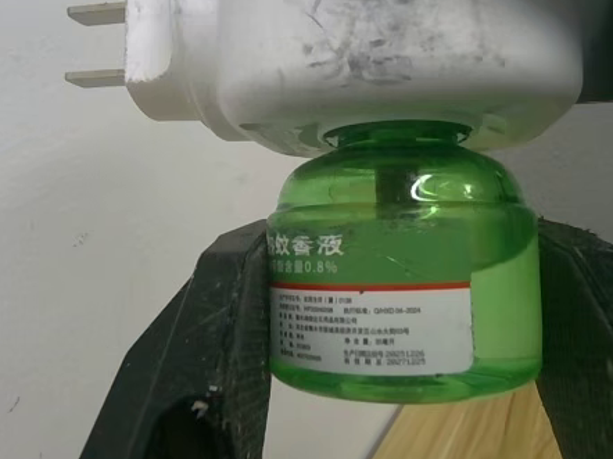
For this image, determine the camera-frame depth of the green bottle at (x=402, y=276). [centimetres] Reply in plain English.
About 7.0 cm.
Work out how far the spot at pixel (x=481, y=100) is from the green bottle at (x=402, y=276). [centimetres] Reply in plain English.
They're about 2.4 cm apart.
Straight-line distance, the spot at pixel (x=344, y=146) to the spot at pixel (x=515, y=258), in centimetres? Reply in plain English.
Roughly 2.9 cm in a straight line.
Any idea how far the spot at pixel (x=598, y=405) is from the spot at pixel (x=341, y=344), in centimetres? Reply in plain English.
Around 3.2 cm.
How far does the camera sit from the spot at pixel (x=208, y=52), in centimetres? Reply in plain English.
About 7.7 cm.
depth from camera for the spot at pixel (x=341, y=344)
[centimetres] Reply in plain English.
7.4 cm, roughly.
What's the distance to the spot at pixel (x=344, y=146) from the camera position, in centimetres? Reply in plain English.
8.0 cm, roughly.
